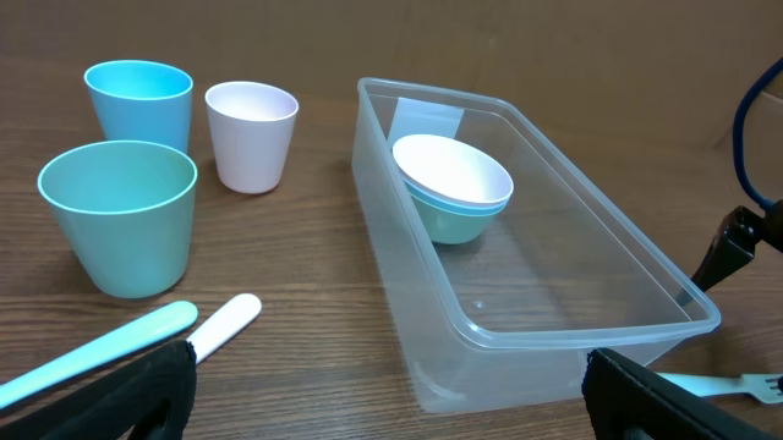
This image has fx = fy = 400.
Does the white cup fall inside the left half of the frame?
a. no
b. yes
b
If the robot shifts sideways to the camera's right, does it go toward or away from the container located at (x=560, y=286)?
a. toward
b. away from
a
Pulling the container located at (x=560, y=286) to centre it in the picture: is the leading edge its right or left side?
a. left
b. right
a
